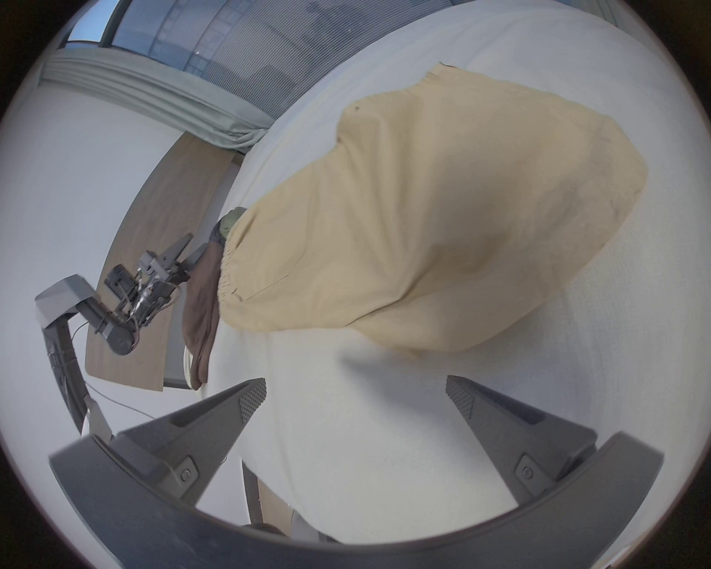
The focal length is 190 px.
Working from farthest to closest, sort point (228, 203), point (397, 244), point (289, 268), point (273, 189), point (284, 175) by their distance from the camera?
point (228, 203) → point (284, 175) → point (273, 189) → point (289, 268) → point (397, 244)

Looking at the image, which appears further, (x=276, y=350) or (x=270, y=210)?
(x=270, y=210)

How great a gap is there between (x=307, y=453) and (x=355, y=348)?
11.3cm

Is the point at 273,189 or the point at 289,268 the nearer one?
the point at 289,268

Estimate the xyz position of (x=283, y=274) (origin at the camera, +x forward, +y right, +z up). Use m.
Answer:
(0.200, -0.076, 0.012)

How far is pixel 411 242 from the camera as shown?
5.17 inches

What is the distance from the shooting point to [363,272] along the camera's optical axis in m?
0.153

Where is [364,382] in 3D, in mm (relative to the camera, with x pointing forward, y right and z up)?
(126, 7, -68)

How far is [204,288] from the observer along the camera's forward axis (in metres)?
0.435

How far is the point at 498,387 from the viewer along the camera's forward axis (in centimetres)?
7.6

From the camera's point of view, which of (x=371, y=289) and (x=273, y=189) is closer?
(x=371, y=289)

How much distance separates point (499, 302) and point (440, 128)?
0.159 meters

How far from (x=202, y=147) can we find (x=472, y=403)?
5.086 feet

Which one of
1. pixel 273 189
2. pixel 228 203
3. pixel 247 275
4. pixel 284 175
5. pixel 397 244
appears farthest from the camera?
pixel 228 203

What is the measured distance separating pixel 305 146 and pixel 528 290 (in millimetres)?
435

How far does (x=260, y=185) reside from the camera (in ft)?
1.553

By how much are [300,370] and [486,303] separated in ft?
0.538

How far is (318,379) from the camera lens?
15.4cm

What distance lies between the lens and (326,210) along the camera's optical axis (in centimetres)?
19.8

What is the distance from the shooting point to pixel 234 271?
0.268 meters

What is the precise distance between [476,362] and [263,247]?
0.836 feet

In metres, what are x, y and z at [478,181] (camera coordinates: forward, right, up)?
(0.106, 0.084, 0.070)

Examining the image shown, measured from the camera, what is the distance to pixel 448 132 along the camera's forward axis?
0.424ft
